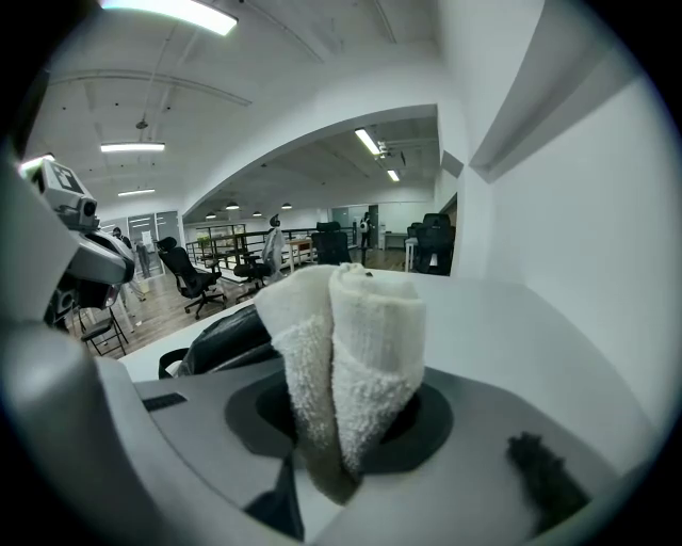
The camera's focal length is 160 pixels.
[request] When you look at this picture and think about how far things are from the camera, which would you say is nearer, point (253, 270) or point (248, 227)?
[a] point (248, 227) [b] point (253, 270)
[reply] b
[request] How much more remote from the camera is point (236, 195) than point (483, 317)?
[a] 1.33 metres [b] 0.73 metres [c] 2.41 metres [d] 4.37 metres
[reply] d
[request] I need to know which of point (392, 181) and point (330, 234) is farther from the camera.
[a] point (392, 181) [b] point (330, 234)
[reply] a
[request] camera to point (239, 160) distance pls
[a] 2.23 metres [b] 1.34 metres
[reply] a
